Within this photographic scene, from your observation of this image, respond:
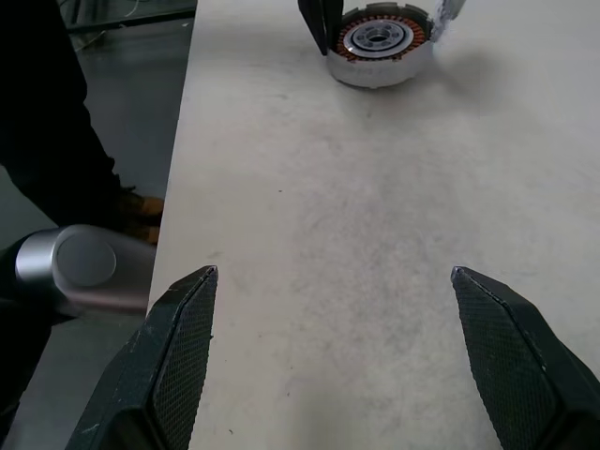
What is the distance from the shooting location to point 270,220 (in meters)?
0.226

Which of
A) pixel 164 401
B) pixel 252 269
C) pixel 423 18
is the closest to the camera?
pixel 164 401

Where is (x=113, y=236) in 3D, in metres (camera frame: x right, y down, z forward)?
(-0.202, 0.013, 0.410)

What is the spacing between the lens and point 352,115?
10.82 inches

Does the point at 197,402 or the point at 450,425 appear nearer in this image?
the point at 197,402

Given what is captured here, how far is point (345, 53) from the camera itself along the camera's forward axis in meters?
0.275

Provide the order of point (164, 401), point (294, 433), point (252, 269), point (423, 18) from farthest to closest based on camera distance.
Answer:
1. point (423, 18)
2. point (252, 269)
3. point (294, 433)
4. point (164, 401)

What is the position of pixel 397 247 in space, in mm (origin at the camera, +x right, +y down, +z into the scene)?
(57, 12, 210)

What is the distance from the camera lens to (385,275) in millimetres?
201

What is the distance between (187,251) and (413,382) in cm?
13.8

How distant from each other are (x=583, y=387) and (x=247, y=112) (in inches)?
10.58

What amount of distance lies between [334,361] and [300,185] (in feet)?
0.372

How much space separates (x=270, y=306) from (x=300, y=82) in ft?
0.642

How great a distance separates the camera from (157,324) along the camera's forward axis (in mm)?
74

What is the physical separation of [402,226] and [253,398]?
124mm

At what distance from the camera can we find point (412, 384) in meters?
0.167

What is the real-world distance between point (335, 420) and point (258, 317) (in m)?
0.060

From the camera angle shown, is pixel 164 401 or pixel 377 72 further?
pixel 377 72

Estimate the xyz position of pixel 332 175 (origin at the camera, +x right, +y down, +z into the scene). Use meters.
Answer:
(0.024, -0.033, 0.244)

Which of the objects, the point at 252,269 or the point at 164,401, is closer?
the point at 164,401

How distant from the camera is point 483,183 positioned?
23.3 centimetres

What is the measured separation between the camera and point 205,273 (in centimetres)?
9.9

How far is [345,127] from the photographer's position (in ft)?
0.883
